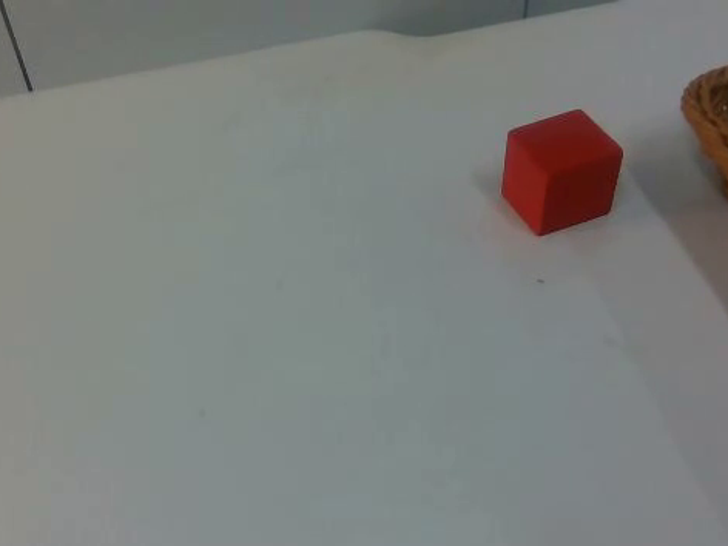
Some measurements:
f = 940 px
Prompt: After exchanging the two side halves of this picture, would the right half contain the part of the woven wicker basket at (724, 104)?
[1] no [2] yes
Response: 1

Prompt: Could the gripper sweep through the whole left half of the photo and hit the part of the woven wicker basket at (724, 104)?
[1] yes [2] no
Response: 2

